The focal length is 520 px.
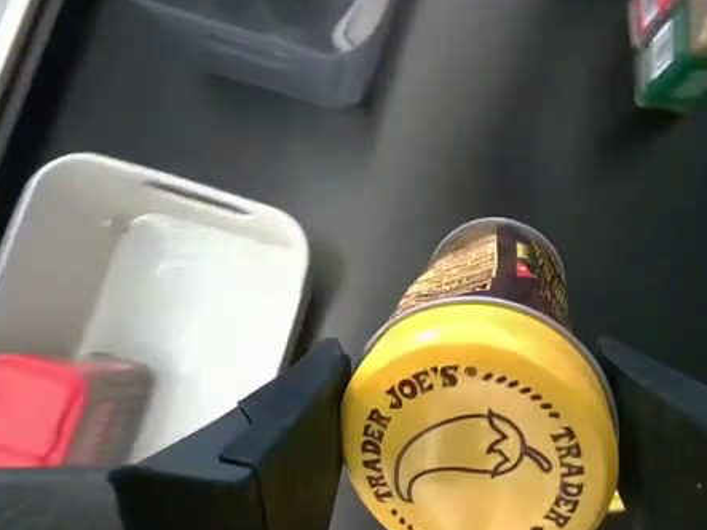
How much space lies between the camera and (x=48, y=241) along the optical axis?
28.4 cm

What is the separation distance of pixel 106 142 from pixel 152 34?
0.264 ft

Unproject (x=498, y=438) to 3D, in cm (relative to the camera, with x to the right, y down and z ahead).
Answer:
(2.2, 2.7, 7.6)

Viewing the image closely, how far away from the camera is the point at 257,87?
0.359 m

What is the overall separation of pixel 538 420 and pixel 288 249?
268 millimetres

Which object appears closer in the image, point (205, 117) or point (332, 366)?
point (332, 366)

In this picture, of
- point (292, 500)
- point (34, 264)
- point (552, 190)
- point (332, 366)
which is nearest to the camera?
point (292, 500)

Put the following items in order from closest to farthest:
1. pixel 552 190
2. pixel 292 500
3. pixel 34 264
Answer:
pixel 292 500 < pixel 34 264 < pixel 552 190

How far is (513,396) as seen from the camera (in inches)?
2.91

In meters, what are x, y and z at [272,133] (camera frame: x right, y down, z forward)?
(-0.052, -0.087, 0.354)

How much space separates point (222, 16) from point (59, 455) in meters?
0.283

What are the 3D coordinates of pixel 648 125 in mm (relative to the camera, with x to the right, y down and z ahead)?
(210, -100, 344)

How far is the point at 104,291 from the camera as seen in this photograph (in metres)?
0.338

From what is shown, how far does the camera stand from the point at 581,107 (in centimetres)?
34.8

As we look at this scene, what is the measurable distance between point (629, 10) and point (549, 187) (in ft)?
0.498

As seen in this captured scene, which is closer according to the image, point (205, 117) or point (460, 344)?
point (460, 344)

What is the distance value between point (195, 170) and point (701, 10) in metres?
0.321

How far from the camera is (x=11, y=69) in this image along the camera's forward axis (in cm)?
34.6

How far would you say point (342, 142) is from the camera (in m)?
0.351

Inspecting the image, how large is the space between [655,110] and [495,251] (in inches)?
12.64

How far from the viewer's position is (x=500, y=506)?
79mm

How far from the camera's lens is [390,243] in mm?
339

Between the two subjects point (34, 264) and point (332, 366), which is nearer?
point (332, 366)
